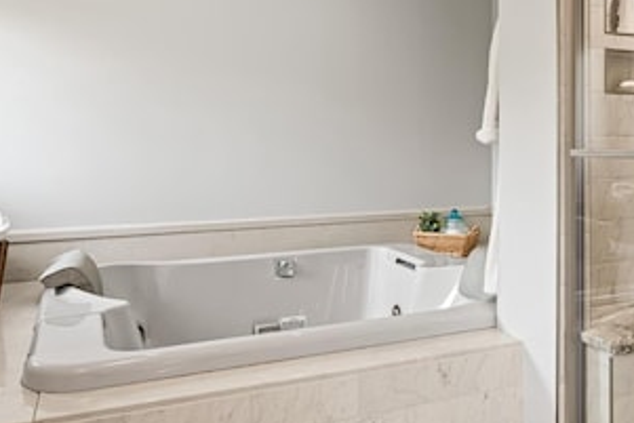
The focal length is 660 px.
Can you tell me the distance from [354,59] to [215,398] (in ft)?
7.15

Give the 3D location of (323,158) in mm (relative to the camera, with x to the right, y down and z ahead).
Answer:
(46, -272, 3409)

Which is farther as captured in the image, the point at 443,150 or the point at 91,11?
the point at 443,150

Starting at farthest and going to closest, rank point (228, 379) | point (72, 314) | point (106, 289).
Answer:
point (106, 289) → point (72, 314) → point (228, 379)

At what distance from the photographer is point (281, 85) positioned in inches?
131

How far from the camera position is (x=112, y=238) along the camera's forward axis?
10.3 ft

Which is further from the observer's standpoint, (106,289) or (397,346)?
(106,289)

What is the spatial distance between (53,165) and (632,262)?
7.88ft

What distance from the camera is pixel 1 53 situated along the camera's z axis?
2.98 meters

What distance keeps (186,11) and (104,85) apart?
50 centimetres

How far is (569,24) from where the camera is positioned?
1.76 meters

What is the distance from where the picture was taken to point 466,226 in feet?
10.9

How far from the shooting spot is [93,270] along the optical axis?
8.93ft

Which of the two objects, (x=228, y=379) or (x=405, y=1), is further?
(x=405, y=1)

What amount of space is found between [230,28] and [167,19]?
281mm

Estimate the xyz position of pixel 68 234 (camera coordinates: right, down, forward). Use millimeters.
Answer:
(-1040, 92, 3089)

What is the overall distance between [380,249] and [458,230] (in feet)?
1.29

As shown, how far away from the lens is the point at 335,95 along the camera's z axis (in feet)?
11.2

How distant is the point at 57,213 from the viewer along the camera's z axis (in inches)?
121

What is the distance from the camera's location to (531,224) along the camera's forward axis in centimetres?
193

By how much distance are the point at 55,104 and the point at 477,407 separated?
2189mm

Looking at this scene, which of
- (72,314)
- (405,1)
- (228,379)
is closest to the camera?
(228,379)

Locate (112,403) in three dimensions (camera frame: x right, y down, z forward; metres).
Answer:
(-0.46, 0.44, 1.66)
